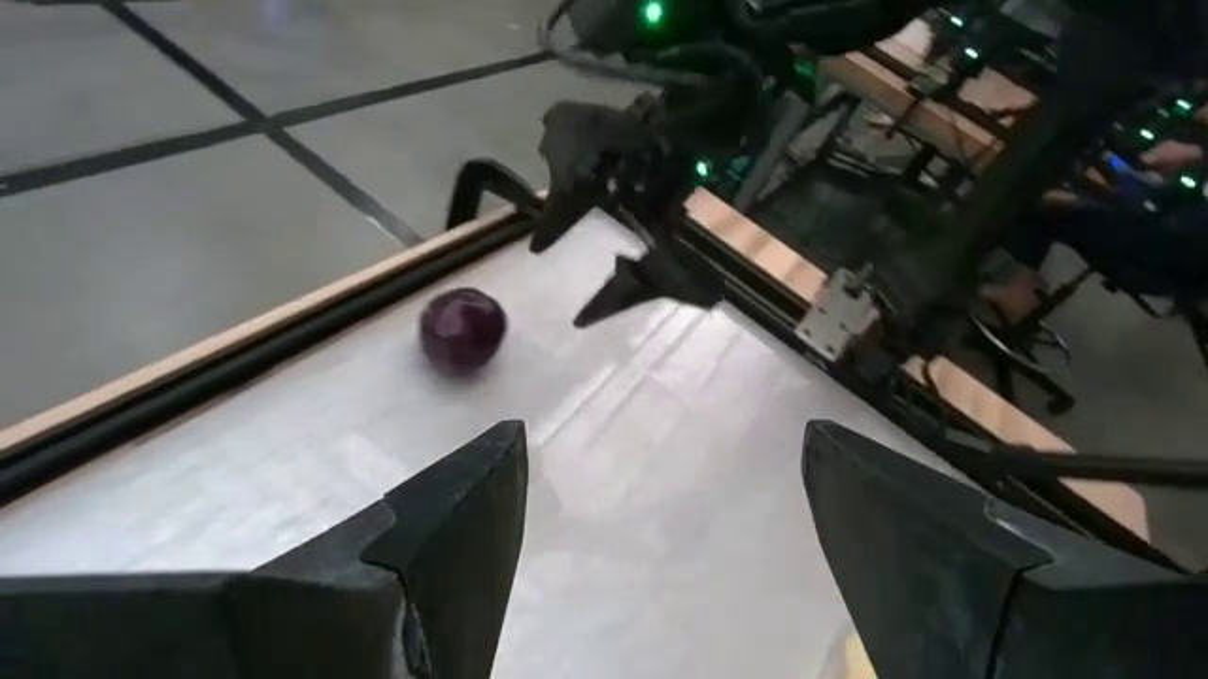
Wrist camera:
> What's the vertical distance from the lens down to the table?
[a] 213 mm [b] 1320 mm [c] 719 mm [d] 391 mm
d
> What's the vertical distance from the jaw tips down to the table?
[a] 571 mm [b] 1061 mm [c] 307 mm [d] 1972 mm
c
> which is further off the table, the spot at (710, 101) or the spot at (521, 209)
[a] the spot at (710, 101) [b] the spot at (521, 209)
a
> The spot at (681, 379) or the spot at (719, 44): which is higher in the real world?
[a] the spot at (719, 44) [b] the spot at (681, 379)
a
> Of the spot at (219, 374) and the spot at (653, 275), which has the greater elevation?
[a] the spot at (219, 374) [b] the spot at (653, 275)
b
